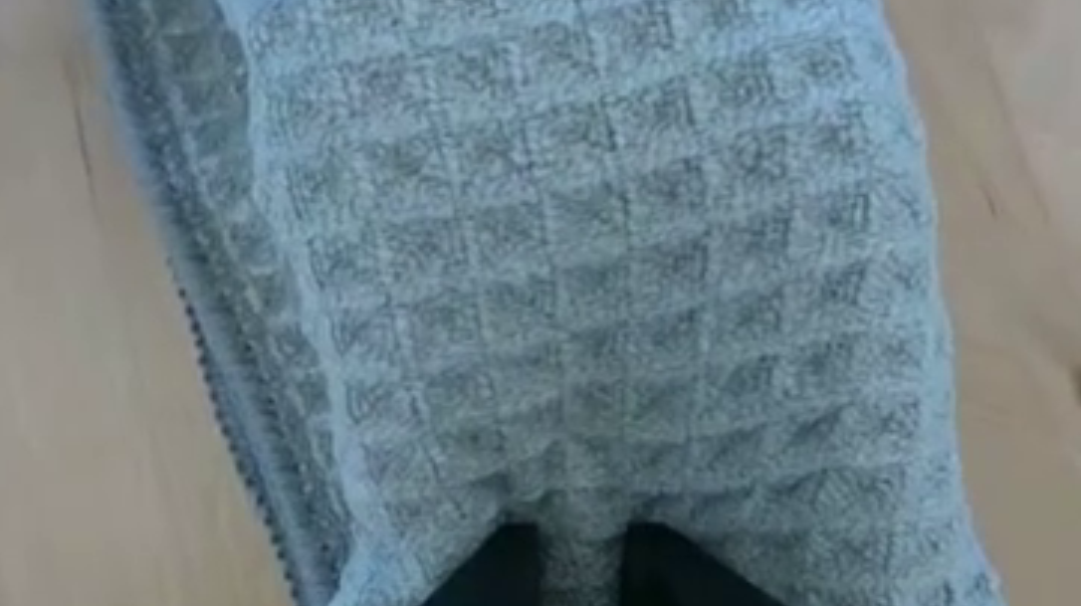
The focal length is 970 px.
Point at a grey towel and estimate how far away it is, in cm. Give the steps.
Location: (515, 100)
Endpoints: (231, 437), (929, 208)
Span in pixels = √((929 - 231)² + (437 - 208)²) = 735 px
True span ≈ 7.8 cm
Depth = focal length × true span / span in pixels = 970 × 7.8 / 735 = 10.3 cm
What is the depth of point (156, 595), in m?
0.110
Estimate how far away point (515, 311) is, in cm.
9.5
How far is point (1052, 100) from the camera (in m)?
0.110
